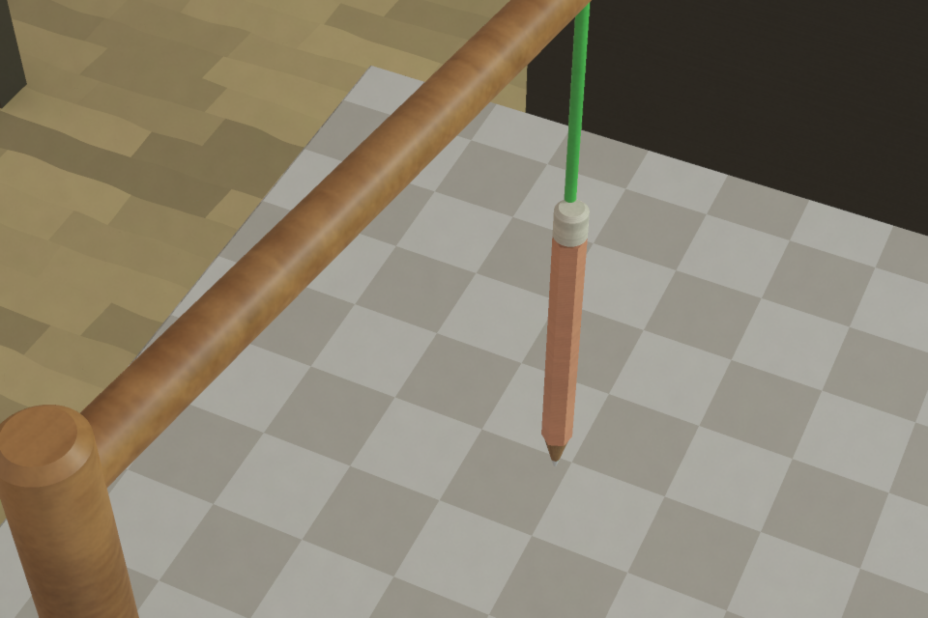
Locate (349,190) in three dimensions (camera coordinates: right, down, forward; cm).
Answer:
(-1.9, -1.9, 28.2)

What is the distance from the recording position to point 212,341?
0.860ft

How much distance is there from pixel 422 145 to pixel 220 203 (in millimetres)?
1864

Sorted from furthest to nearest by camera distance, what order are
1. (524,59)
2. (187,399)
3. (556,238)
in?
(556,238), (524,59), (187,399)

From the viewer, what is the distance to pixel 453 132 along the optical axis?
299 millimetres

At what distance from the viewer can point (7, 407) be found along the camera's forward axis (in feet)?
6.250

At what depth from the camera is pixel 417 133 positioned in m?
0.292

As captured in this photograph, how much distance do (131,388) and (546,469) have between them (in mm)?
507

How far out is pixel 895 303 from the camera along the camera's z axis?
818 millimetres

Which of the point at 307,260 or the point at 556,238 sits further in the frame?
the point at 556,238

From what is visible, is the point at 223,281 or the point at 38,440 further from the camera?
the point at 223,281

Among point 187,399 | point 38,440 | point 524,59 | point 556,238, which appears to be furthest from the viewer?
point 556,238

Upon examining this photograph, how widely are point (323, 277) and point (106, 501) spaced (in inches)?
22.88

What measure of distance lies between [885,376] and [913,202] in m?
0.407

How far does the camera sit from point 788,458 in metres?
0.755

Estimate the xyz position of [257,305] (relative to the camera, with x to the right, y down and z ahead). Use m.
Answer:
(-0.032, -0.001, 0.268)

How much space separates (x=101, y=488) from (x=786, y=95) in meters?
0.957

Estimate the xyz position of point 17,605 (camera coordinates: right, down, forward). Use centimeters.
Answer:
(-18.2, 12.1, 70.2)

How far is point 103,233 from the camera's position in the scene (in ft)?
6.869

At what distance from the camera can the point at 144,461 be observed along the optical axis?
2.470 ft

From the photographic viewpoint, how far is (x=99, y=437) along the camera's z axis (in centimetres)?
24.9

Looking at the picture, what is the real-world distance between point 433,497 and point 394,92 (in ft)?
0.892

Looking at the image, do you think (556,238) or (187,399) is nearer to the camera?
(187,399)
